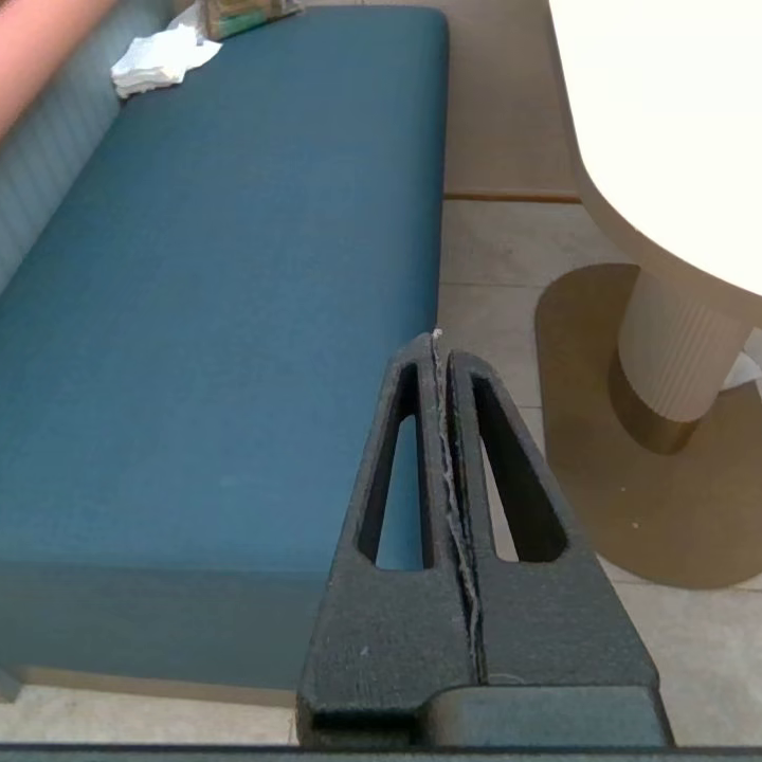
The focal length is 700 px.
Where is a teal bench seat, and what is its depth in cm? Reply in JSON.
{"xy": [101, 514], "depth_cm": 59.7}
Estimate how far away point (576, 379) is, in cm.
131.6
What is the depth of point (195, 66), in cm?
118.8
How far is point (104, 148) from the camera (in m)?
1.007
